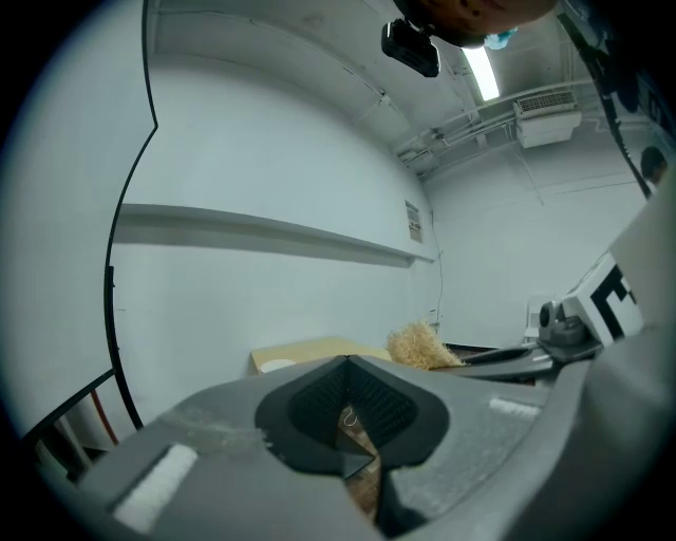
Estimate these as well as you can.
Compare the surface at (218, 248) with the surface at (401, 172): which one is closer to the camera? The surface at (218, 248), it seems.
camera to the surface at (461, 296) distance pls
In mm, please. It's 1934mm away.
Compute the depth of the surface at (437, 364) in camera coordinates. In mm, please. Somewhere near 125mm.
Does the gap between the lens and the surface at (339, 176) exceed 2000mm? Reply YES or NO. NO
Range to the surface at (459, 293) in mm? I'd estimate 1950mm.
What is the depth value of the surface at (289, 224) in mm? Estimated at 897mm.
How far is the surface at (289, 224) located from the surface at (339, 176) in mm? It comes to 633mm.
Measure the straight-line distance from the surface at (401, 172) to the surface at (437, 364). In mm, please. Around 2494mm.
